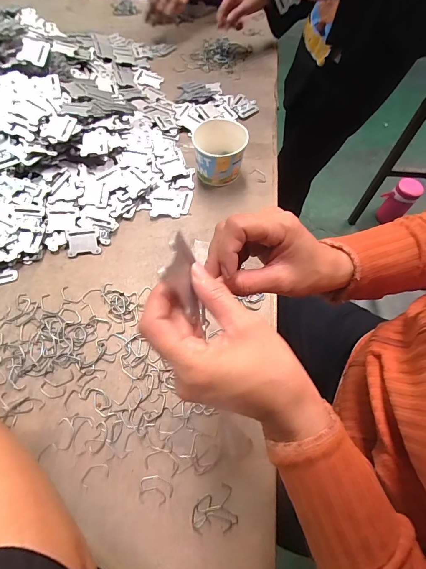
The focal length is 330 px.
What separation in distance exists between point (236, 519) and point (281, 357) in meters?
0.258

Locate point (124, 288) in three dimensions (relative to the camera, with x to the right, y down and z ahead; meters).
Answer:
(-0.130, 0.005, 0.478)

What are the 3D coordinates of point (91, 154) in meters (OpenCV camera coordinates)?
(-0.198, -0.212, 0.524)

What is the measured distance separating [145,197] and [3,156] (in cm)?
22.3

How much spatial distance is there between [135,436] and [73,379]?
0.350 ft

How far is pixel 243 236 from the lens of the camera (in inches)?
9.06

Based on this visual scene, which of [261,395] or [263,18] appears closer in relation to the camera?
[261,395]

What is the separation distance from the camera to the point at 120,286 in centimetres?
47.8

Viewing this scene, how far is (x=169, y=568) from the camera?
334 millimetres

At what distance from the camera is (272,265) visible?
0.820 ft

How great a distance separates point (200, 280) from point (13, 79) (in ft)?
1.820

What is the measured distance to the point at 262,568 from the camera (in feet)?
1.098

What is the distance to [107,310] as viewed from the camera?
459mm

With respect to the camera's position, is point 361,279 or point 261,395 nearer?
point 261,395

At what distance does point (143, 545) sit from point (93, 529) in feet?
0.179

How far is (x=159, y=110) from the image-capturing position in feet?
2.167

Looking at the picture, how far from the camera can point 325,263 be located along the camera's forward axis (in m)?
0.257

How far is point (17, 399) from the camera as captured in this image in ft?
1.314

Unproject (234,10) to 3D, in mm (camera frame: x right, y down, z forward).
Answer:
(51, -632, 734)

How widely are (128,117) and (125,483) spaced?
582 millimetres

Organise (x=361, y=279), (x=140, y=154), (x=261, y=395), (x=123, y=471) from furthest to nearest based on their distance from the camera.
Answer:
(x=140, y=154), (x=123, y=471), (x=361, y=279), (x=261, y=395)

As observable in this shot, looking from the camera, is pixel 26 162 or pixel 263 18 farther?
pixel 263 18

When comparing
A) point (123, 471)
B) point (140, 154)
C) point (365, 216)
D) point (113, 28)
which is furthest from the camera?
point (365, 216)
